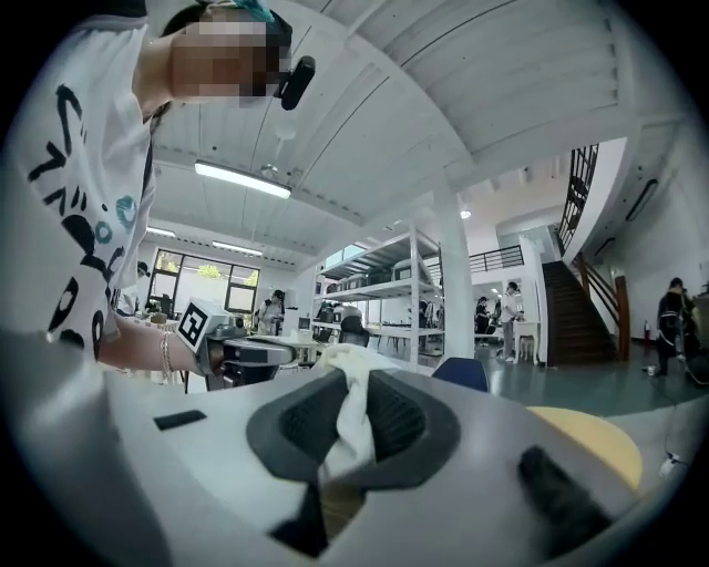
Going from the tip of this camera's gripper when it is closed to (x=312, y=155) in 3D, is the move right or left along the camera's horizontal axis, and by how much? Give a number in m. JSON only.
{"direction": "left", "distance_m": 0.517}

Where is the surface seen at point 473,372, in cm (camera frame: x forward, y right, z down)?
(100.5, 85.8, 67.0)

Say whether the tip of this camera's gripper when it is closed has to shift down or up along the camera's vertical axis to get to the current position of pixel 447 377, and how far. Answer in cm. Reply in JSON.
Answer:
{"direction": "down", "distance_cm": 69.0}

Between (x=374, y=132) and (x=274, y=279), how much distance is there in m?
5.082

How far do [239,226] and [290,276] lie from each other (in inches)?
104.55

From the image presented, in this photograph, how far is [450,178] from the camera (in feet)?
5.286

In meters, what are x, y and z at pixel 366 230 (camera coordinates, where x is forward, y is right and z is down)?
(2.875, 0.145, -0.916)

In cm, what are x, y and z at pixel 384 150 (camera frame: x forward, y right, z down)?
(155.3, 29.9, -147.1)

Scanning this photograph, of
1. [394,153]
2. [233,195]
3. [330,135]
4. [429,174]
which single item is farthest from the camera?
[233,195]

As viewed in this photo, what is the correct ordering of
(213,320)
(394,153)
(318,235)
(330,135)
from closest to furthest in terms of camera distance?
1. (213,320)
2. (330,135)
3. (394,153)
4. (318,235)

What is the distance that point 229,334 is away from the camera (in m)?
0.225

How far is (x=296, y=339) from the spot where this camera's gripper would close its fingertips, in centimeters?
231.5

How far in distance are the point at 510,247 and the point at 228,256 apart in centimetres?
1022.2

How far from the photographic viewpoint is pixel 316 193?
229.9cm

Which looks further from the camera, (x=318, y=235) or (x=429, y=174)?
(x=318, y=235)

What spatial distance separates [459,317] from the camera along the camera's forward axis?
1353 millimetres

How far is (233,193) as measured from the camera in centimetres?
211.1

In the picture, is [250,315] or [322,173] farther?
[250,315]

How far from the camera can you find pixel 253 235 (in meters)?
3.054

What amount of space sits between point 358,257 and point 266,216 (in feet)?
7.161

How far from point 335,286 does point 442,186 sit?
1.970 meters

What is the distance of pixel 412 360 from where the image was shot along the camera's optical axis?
3.799 ft

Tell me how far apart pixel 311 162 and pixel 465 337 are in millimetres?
2497

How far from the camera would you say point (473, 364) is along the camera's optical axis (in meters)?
1.045

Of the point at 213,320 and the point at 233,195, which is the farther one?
the point at 233,195

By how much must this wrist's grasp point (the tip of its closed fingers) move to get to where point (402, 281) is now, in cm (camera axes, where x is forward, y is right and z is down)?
(126.6, 38.2, -5.9)

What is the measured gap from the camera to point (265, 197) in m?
2.318
